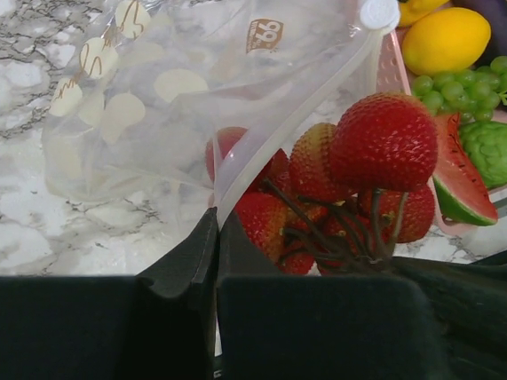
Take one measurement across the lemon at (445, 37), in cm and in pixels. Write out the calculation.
True size: about 6.2 cm
Opposite edges: (441, 10), (450, 70)
Apparent size = sqrt((450 - 441)^2 + (70 - 10)^2) = 61 px
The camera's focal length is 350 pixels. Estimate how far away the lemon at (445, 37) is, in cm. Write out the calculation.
Depth = focal length * true size / apparent size = 350 * 6.2 / 61 = 35.6 cm
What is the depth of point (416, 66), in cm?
35.3
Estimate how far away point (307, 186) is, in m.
0.16
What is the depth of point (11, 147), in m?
0.34
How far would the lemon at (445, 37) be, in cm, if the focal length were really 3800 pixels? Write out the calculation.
Depth = focal length * true size / apparent size = 3800 * 6.2 / 61 = 386.2 cm
